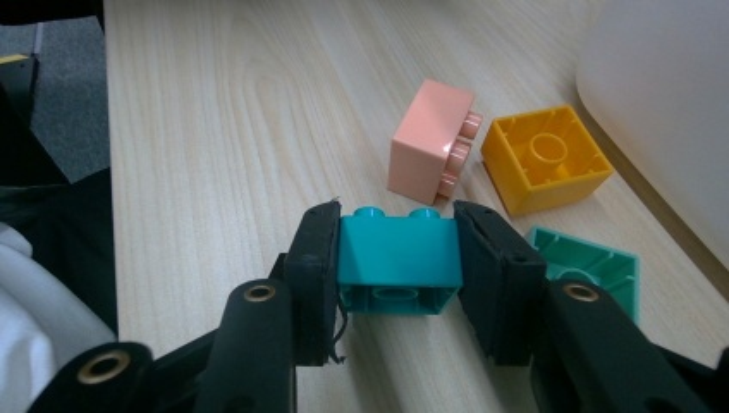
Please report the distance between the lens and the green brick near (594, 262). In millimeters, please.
It's 115 mm away.
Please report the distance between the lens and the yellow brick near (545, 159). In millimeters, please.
It's 138 mm away.
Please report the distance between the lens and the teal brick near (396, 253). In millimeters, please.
It's 93 mm away.
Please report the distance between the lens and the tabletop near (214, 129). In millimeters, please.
It's 165 mm away.
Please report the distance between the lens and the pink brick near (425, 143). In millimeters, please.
It's 122 mm away.
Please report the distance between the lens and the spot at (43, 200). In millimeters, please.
It's 242 mm away.
